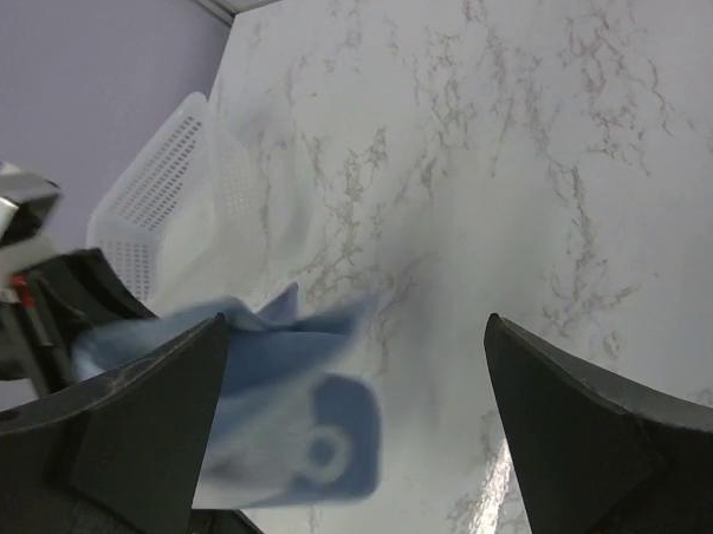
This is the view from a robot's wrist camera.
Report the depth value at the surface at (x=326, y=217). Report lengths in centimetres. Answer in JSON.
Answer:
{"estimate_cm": 56.0}
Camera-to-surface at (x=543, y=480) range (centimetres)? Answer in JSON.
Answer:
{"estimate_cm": 10.4}
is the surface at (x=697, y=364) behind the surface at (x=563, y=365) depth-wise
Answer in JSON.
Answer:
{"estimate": true}
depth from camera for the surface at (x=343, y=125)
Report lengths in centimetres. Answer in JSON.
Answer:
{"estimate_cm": 57.7}
